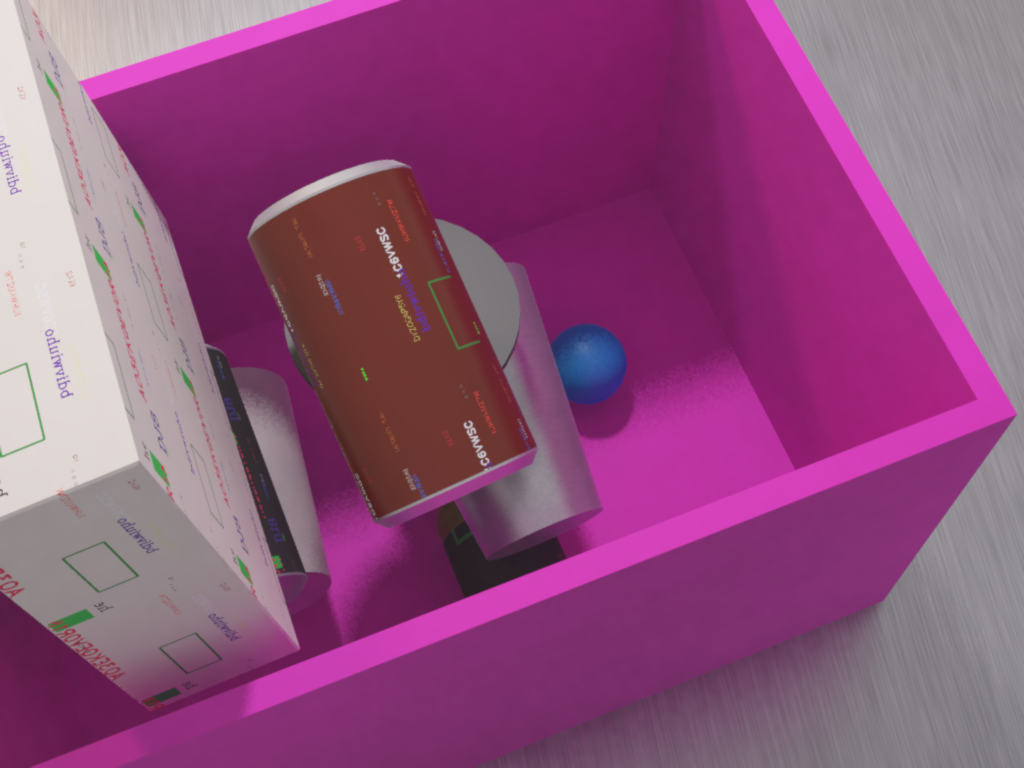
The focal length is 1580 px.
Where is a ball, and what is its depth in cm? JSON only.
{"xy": [589, 363], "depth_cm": 75.8}
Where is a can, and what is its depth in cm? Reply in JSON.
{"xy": [391, 340], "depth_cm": 54.9}
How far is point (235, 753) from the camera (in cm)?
54.0
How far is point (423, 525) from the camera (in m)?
0.76
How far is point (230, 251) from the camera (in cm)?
73.8
